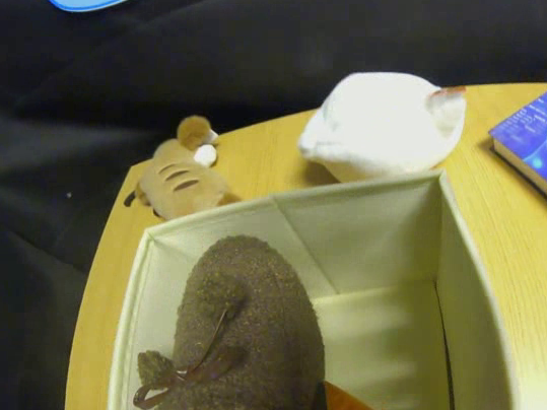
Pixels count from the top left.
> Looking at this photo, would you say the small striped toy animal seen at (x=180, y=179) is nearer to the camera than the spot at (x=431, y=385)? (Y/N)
N.
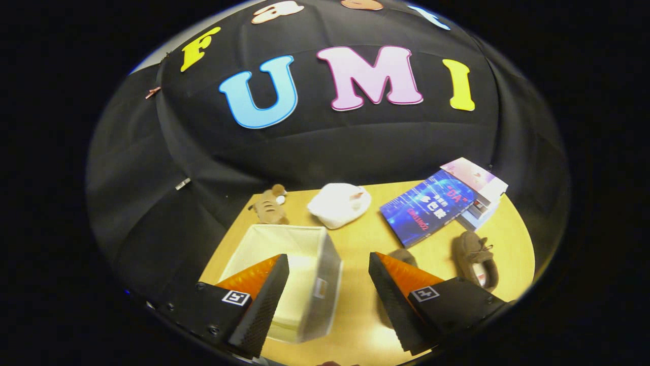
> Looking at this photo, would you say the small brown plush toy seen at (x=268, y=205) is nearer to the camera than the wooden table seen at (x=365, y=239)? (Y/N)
N.
